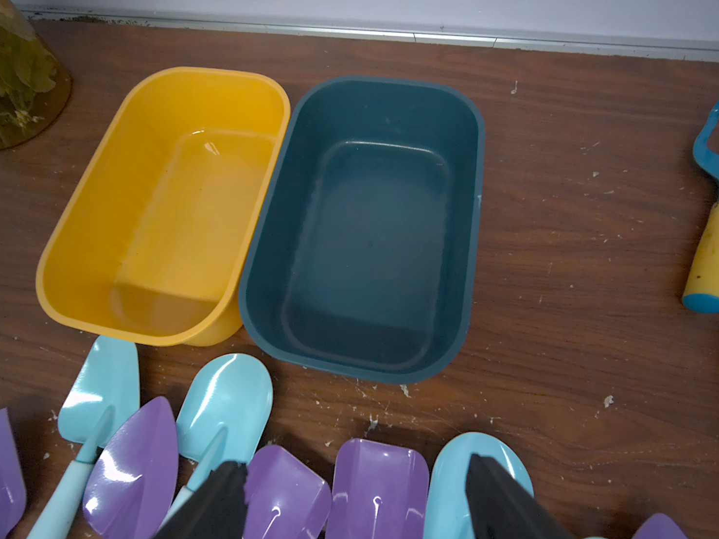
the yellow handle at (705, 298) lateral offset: right by 29.0 centimetres
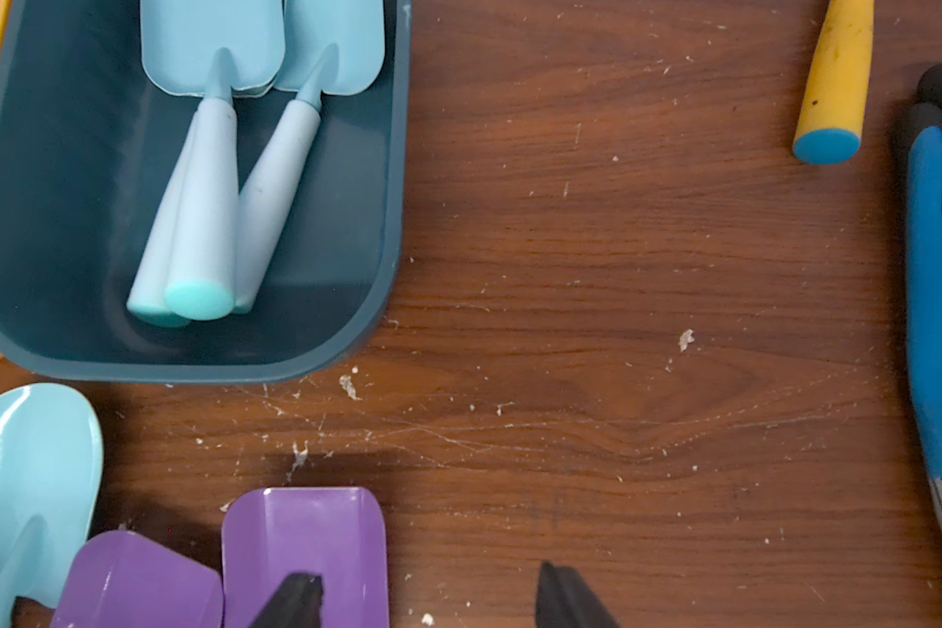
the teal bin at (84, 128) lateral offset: left by 16.1 centimetres
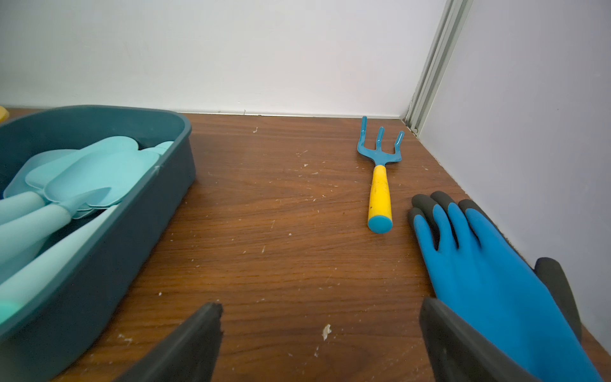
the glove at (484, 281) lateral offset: right by 14.7 centimetres
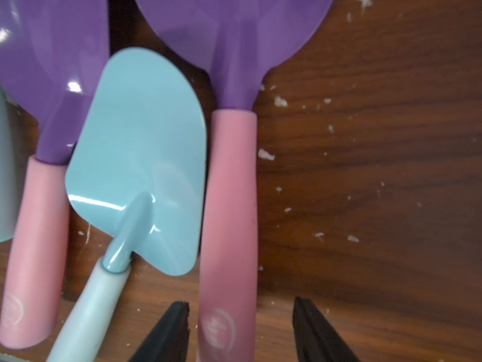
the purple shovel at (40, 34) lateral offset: left by 8.7 centimetres
